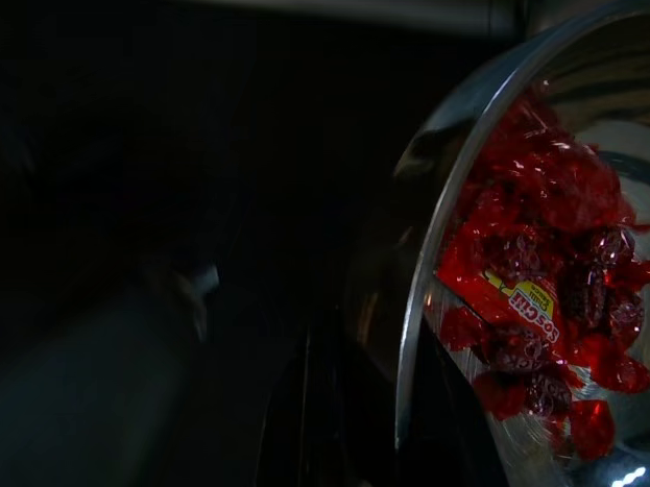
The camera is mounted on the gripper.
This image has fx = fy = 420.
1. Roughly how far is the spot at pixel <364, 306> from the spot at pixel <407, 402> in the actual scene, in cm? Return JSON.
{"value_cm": 1.8}
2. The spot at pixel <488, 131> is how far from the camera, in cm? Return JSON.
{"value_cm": 7.2}
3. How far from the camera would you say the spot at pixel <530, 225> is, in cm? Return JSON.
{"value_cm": 13.3}
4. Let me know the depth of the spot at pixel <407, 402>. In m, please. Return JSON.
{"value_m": 0.070}
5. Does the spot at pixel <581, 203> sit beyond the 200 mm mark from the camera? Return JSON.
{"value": false}
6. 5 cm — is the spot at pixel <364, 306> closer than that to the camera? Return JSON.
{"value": false}
